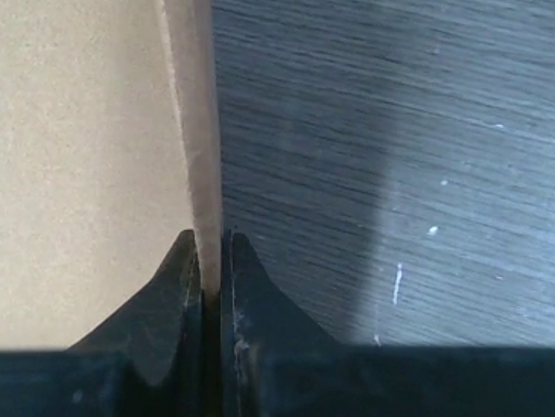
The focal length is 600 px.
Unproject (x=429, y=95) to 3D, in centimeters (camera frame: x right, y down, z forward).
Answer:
(4.9, -3.7, 19.7)

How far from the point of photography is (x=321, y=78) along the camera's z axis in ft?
0.675

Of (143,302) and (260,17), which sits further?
(260,17)

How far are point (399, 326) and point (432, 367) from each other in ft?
0.660

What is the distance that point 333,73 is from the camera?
204mm

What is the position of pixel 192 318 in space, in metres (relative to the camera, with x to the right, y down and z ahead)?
(-0.013, 0.017, 0.093)

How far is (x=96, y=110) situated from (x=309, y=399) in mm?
131

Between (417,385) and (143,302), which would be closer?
(417,385)

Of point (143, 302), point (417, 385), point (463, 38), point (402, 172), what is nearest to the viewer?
point (417, 385)

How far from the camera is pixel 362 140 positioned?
20.9 cm

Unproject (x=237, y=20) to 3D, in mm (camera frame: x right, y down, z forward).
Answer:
(-14, -66, 207)

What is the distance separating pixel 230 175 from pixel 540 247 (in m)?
0.110

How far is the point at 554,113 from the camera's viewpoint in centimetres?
18.9

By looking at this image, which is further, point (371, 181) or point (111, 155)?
point (371, 181)

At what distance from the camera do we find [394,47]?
19.5cm

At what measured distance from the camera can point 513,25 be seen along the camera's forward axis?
0.600 feet

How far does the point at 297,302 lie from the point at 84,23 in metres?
0.140

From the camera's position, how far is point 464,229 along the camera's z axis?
0.210 meters

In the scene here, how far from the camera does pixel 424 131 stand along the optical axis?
20.2cm

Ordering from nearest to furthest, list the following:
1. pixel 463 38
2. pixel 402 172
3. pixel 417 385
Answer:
1. pixel 417 385
2. pixel 463 38
3. pixel 402 172

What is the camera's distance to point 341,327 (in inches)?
9.38

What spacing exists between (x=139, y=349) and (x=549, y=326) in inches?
6.91
